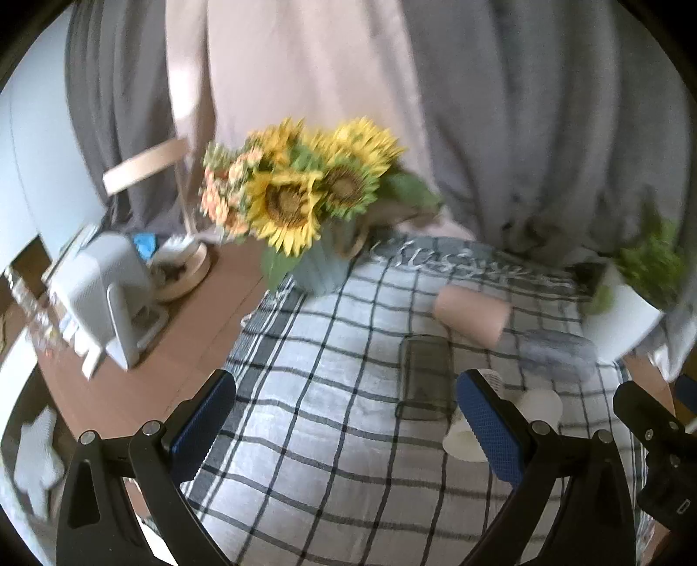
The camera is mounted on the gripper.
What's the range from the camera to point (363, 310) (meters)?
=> About 0.415 m.
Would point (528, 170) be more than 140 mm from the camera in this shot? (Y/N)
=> Y
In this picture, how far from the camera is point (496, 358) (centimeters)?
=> It's about 33.5 cm away.
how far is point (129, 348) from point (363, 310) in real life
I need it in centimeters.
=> Somewhere around 38.5 cm.
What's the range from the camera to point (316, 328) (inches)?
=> Looks like 15.4 in.
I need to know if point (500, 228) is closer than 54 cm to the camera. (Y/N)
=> Y
